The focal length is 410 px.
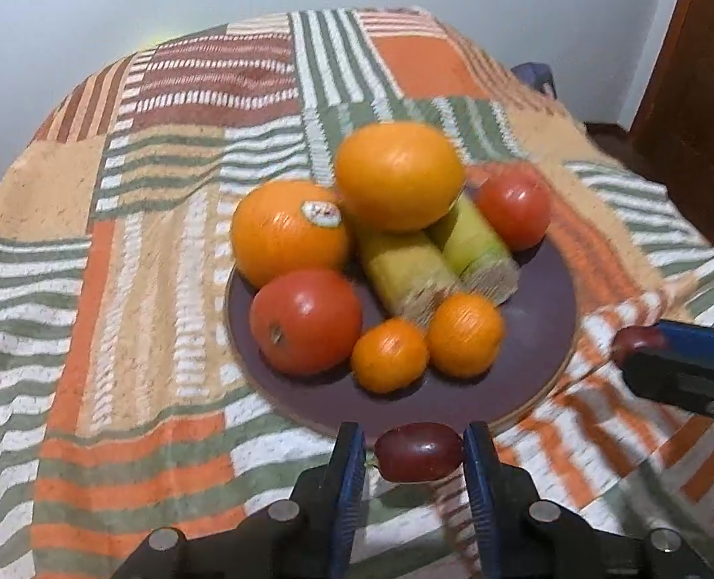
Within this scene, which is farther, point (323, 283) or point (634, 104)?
point (634, 104)

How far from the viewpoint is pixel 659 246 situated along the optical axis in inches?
10.35

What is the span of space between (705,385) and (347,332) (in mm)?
141

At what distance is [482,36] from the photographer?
125.0cm

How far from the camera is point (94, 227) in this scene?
11.21 inches

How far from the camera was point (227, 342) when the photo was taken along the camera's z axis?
201mm

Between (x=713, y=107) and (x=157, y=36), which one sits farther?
(x=713, y=107)

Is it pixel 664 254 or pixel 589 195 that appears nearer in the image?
pixel 664 254

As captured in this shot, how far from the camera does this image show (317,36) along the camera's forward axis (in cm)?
47.1

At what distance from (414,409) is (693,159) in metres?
2.09

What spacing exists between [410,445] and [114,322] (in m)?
0.21

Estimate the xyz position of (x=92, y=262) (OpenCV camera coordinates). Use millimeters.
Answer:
(-206, -26, 267)

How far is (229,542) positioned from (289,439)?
0.312 feet

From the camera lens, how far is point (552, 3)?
3.886ft

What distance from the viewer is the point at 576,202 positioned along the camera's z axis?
287 mm

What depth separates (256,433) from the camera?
166 millimetres

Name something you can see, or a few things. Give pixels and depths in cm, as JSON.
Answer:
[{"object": "striped patchwork cloth", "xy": [84, 367], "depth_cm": 20.5}, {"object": "dark purple plate", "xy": [540, 328], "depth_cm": 19.4}, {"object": "small dark red fruit", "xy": [419, 451], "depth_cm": 11.0}]

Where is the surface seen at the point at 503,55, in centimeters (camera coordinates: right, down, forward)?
(53.2, -94.5, 133.9)
